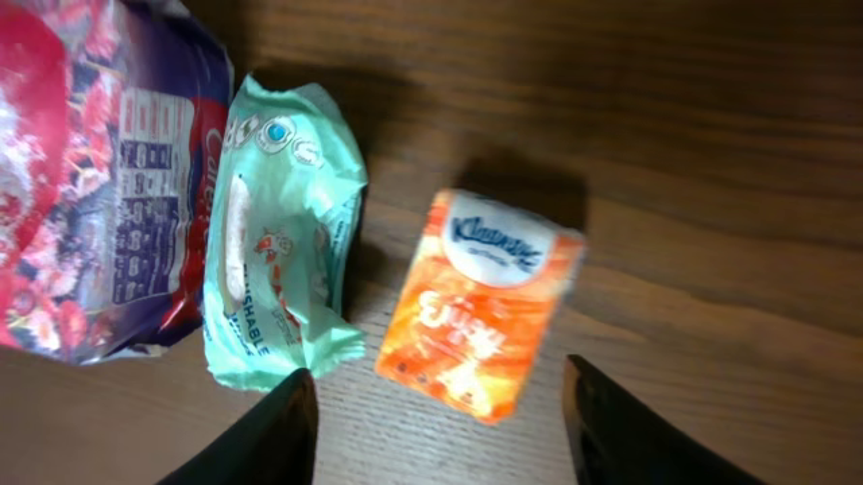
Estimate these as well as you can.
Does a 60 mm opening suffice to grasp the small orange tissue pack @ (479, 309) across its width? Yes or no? Yes.
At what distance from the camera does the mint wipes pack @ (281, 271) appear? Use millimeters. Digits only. 153
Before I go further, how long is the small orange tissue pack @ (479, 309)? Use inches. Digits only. 2.8
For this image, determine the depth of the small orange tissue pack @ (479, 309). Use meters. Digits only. 0.147
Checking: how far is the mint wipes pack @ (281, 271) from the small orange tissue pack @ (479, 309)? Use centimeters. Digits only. 7.0
